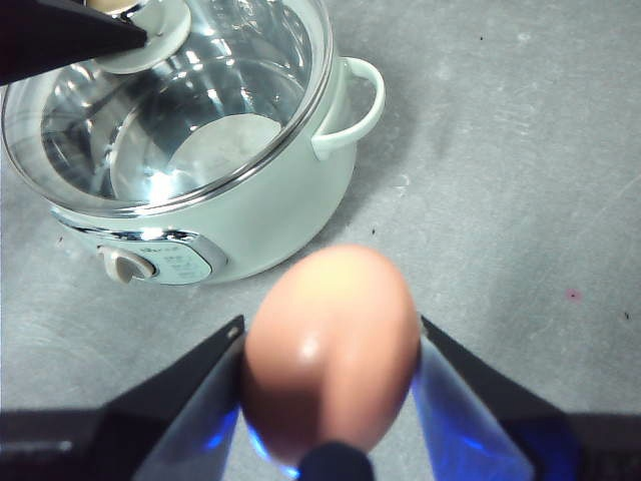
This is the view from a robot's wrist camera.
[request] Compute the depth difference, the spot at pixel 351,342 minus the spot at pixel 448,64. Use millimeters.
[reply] Roughly -353 millimetres.
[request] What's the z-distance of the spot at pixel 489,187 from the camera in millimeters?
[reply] Roughly 390 millimetres.
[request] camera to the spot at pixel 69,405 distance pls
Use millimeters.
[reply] Roughly 366 millimetres.
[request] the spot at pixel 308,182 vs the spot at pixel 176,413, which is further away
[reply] The spot at pixel 308,182.
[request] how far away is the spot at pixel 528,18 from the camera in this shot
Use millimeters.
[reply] Roughly 467 millimetres.
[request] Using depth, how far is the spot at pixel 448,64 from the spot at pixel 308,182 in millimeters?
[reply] Roughly 241 millimetres.
